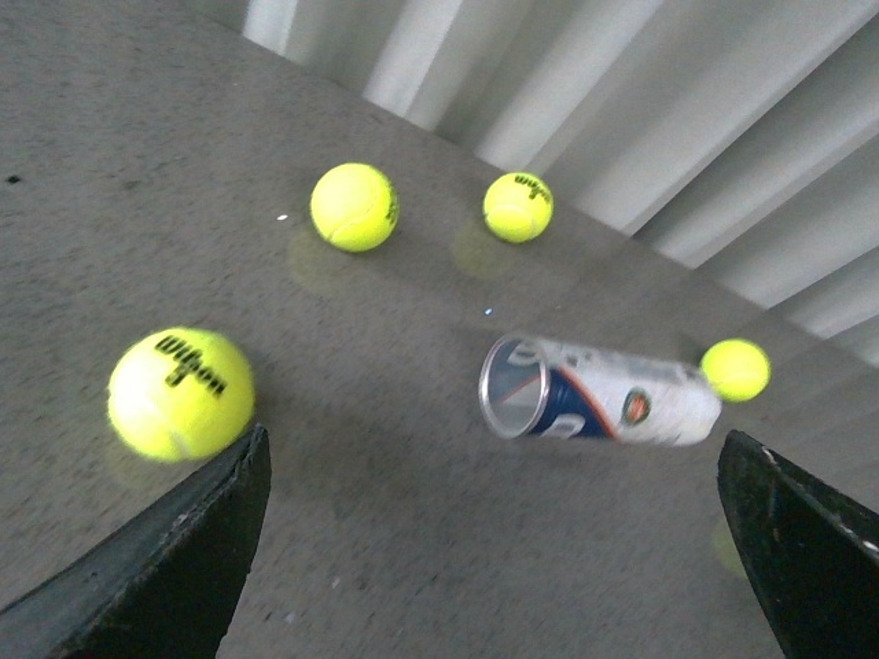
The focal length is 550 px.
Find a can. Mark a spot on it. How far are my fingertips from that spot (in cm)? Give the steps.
Where the fingertips would meet: pixel (487, 453), depth ~ 10.2 cm
Can: pixel (544, 387), depth ~ 34.1 cm
Forward = object depth - fingertip depth = 34.1 - 10.2 = 23.9 cm
Right of the fingertips ~ 5.7 cm
Down from the fingertips ~ 1.0 cm
Distance = sqrt(forward**2 + right**2 + down**2) = sqrt(23.9**2 + 5.7**2 + 1.0**2) = 24.6 cm
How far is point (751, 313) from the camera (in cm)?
78.8
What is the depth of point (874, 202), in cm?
65.7
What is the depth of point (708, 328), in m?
0.696
